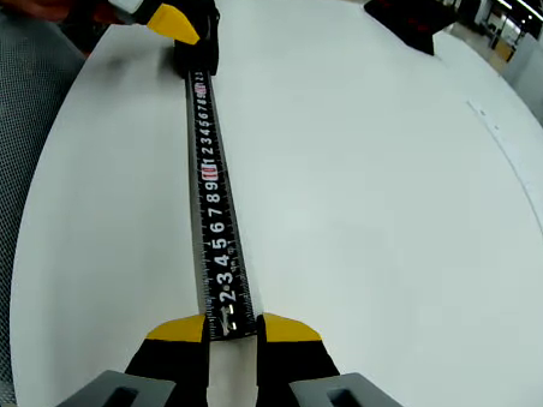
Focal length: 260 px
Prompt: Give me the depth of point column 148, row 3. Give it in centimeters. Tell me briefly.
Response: Point column 148, row 3 sits 15.1 centimeters from the camera.

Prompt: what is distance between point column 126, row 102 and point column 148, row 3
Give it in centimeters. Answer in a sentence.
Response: In the real scene, point column 126, row 102 and point column 148, row 3 are separated by 10.0 centimeters, point to point.

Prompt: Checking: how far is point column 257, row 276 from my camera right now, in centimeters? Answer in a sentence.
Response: The distance between the lens and point column 257, row 276 is 14.2 centimeters.

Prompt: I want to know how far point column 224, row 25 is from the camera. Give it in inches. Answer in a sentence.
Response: Looking through the camera, point column 224, row 25 is about 12.1 inches away.

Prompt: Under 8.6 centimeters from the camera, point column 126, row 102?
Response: No.

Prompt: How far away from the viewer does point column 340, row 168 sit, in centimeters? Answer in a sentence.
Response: The camera sees point column 340, row 168 at a depth of 18.9 centimeters.

